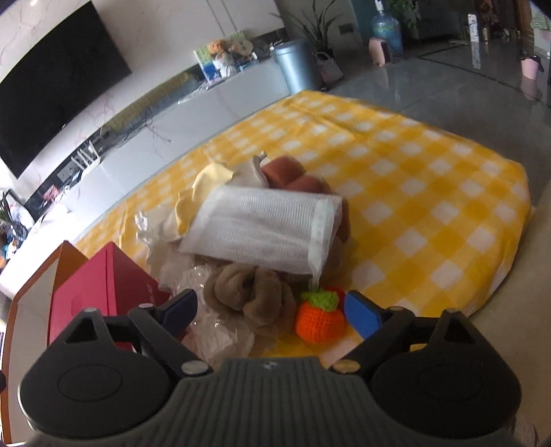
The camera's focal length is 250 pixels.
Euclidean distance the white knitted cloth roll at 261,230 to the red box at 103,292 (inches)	6.0
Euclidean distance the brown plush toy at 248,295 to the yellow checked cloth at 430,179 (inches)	10.6
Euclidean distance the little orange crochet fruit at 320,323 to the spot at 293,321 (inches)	1.0
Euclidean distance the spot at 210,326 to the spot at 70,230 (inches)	75.8
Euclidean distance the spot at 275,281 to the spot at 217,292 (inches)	1.8
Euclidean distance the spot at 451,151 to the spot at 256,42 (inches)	71.5
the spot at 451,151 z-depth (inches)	11.8
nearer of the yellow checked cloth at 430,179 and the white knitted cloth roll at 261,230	white knitted cloth roll
